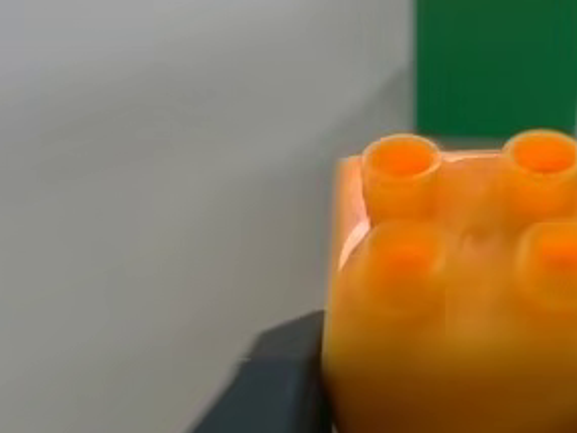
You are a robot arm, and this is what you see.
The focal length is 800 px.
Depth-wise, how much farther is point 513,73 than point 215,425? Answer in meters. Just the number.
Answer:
0.071
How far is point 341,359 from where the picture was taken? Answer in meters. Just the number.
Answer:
0.081
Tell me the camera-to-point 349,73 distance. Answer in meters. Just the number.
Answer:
0.178
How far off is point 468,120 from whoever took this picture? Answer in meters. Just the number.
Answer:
0.152
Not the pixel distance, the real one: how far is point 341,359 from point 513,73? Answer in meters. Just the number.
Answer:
0.083
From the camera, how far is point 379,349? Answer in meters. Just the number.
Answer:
0.079
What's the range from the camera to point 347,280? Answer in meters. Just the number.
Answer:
0.083
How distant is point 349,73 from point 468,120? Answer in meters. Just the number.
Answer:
0.036
